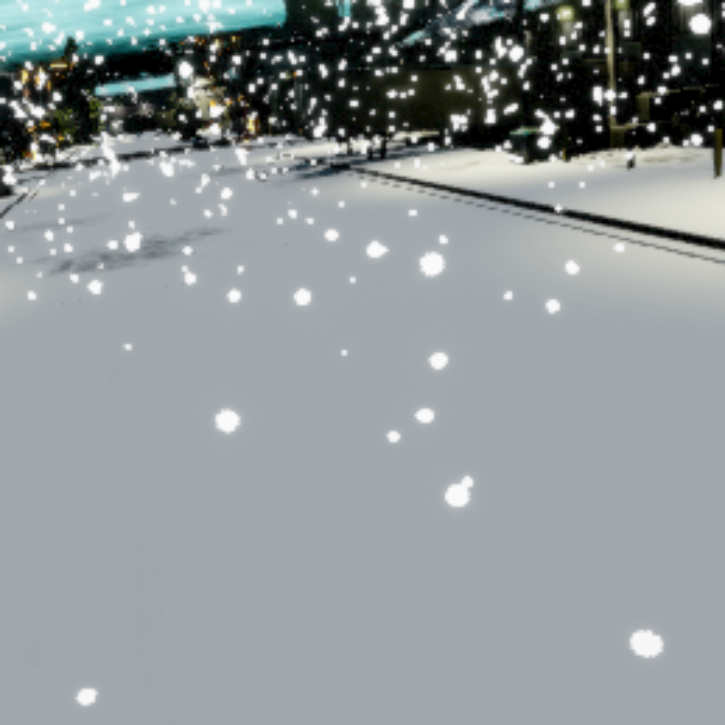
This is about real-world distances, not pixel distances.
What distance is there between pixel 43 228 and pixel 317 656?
30.0 m

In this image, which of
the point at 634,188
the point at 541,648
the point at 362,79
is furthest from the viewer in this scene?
the point at 362,79

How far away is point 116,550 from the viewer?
25.1 ft

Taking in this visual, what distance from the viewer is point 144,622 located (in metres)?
6.52

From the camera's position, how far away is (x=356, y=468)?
28.9 feet

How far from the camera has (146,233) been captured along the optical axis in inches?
1085

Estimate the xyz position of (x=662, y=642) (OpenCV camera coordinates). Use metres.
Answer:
(1.75, 1.66, 5.64)

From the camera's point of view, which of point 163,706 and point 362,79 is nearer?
point 163,706

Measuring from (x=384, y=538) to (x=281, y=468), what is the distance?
1.89 metres

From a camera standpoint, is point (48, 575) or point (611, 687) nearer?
point (611, 687)

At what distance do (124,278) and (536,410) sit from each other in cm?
1307

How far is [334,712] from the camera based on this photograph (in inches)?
214

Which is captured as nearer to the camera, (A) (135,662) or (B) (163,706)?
(B) (163,706)

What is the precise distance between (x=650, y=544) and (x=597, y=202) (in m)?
15.5

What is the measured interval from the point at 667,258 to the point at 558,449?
851 centimetres

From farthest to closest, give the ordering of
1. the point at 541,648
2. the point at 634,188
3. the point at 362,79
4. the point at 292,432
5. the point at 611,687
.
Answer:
the point at 362,79 > the point at 634,188 > the point at 292,432 > the point at 541,648 > the point at 611,687

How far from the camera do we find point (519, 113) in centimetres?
4073

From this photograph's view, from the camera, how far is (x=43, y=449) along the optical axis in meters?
10.2

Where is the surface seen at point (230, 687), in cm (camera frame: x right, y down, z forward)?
(-87, 206, 572)

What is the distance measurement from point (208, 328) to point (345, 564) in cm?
844

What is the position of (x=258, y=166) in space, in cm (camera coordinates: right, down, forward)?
(-602, -1101, 4945)

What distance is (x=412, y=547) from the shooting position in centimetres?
726

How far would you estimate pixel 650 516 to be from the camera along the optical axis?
7.44 m
